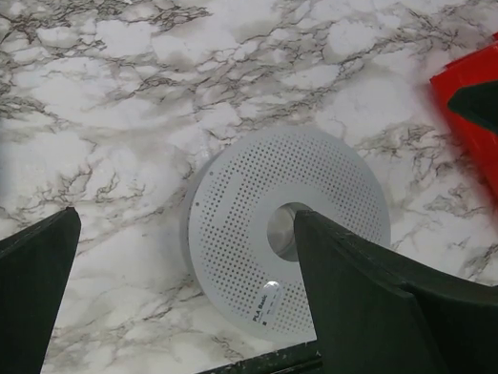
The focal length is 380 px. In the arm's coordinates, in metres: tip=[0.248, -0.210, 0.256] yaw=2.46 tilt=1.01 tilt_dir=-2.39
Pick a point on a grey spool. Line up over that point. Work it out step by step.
Grey spool: pixel (243, 199)
Spot straight below the gripper: (147, 218)
Error right in the picture ≈ 0.081 m
Error up in the picture ≈ 0.017 m
Picture right, in the arm's axes = (cos(yaw), sin(yaw)) = (cos(2.46), sin(2.46)) = (-0.777, 0.630)
Picture up, in the arm's axes = (-sin(yaw), cos(yaw)) = (-0.630, -0.777)
Move = error right * picture right + error up * picture up = 0.081 * (-0.777, 0.630) + 0.017 * (-0.630, -0.777) = (-0.074, 0.038) m
New position = tip + move = (0.248, -0.210) + (-0.074, 0.038) = (0.174, -0.172) m
Distance to move = sqrt((-0.074)^2 + 0.038^2) = 0.083 m
Lined up before the move (within 0.02 m)? 0.083 >= 0.02, so no
